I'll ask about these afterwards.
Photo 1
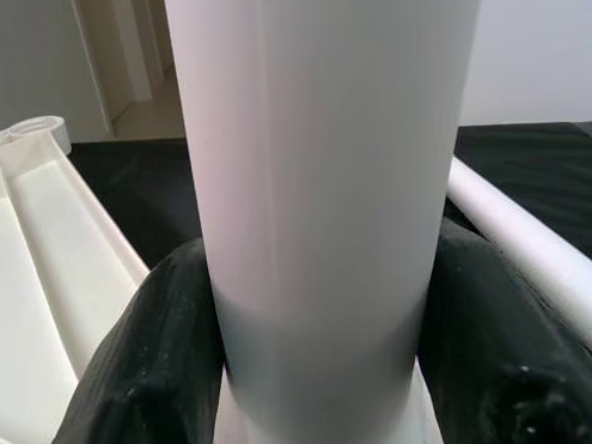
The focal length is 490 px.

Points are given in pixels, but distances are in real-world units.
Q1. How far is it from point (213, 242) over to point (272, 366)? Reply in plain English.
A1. As the crow flies, point (213, 242) to point (272, 366) is 20 millimeters.

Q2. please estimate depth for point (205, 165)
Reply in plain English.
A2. Point (205, 165) is at a depth of 62 millimeters.

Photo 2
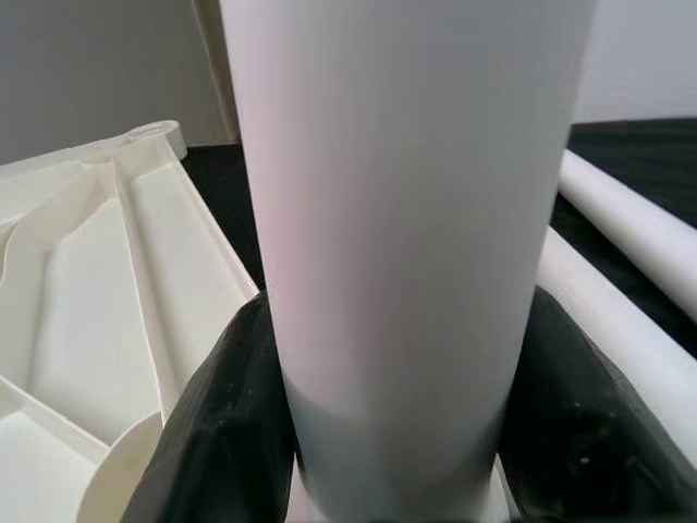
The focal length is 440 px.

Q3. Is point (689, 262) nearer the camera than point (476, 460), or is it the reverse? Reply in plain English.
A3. Of point (689, 262) and point (476, 460), the lower depth value goes to point (476, 460).

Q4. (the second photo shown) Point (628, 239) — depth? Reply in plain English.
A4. The camera depth at point (628, 239) is 259 millimeters.

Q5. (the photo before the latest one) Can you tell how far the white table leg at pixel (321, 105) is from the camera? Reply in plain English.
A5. From the lens, the white table leg at pixel (321, 105) is about 53 millimeters away.

